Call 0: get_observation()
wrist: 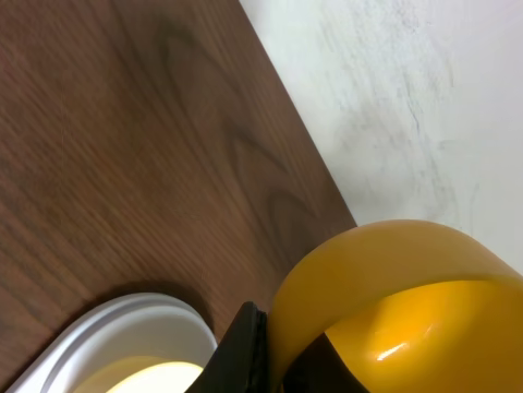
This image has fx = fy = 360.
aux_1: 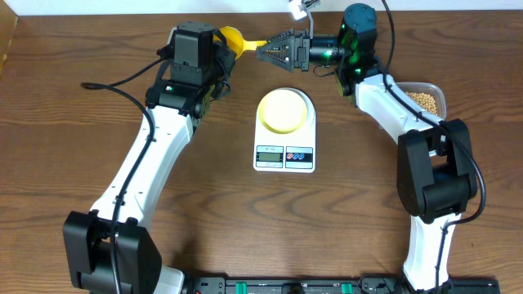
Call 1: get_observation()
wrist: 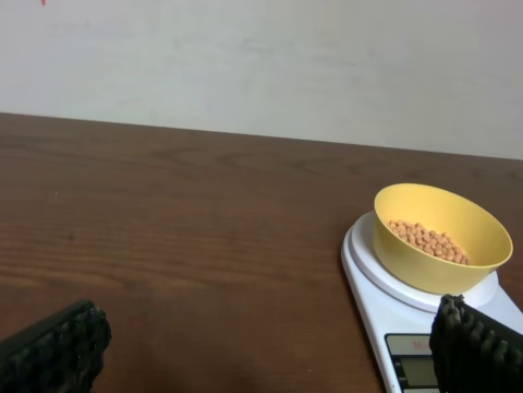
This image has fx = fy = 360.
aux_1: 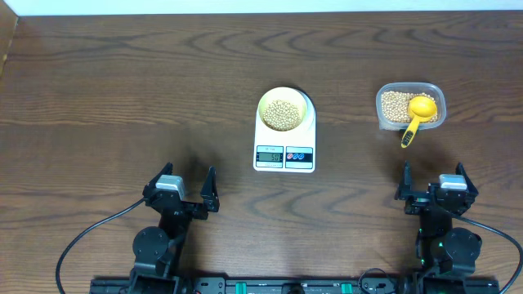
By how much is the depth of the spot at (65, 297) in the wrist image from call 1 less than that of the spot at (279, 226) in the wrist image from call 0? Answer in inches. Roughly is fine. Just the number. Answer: 5
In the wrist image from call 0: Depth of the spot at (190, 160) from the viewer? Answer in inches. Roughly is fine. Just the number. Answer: 13
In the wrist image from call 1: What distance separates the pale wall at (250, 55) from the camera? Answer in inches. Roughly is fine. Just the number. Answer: 22
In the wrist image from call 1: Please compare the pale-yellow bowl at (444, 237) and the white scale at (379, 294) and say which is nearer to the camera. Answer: white scale
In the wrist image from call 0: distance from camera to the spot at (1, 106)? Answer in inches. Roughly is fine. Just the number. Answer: 9
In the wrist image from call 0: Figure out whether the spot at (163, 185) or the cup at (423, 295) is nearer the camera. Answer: cup at (423, 295)
